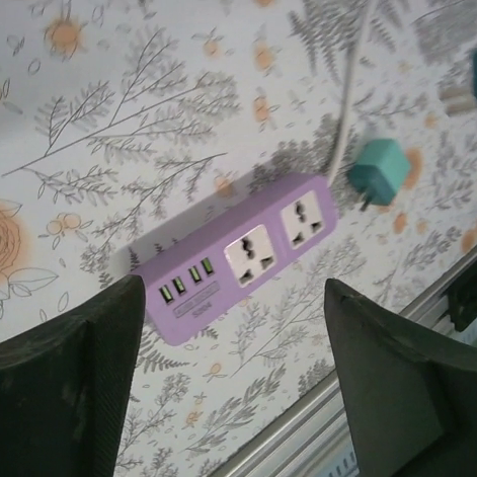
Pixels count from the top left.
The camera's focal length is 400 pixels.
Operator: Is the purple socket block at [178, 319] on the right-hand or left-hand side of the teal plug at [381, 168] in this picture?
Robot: left
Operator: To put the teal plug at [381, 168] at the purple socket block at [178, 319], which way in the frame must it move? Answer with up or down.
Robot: down
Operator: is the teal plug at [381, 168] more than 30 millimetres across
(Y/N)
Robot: Y.
